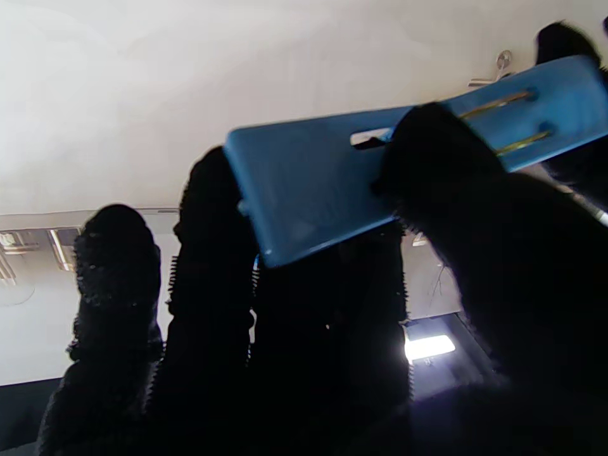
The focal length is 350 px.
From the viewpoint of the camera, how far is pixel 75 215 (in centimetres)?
58.4

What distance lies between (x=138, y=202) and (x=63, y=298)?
0.288 meters

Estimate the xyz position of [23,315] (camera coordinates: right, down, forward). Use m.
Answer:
(-0.593, 0.186, 0.684)

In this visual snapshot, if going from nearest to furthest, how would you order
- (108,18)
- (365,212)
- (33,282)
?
(365,212), (108,18), (33,282)

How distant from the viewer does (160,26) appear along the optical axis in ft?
1.564

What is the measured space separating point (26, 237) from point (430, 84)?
2.559 feet

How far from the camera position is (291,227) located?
0.087m

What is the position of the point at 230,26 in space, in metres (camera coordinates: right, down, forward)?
(-0.109, -0.298, 0.503)

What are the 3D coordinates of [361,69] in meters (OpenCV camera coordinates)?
(0.096, -0.269, 0.596)

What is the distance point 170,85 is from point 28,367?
78.1 cm

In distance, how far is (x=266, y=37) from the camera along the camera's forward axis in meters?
0.524

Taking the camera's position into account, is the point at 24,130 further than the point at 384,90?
No

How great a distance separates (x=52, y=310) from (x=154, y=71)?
552 millimetres

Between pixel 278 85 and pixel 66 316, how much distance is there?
0.661m

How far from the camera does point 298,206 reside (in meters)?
0.089

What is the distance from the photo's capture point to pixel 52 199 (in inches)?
22.13

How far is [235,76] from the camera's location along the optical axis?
54.3 centimetres

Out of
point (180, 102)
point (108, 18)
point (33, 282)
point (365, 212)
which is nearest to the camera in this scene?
point (365, 212)

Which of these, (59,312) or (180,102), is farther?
(59,312)

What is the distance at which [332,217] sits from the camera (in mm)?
92

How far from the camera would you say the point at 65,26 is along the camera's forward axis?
1.454 feet

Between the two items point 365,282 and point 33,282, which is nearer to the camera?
point 365,282

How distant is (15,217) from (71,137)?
182 millimetres
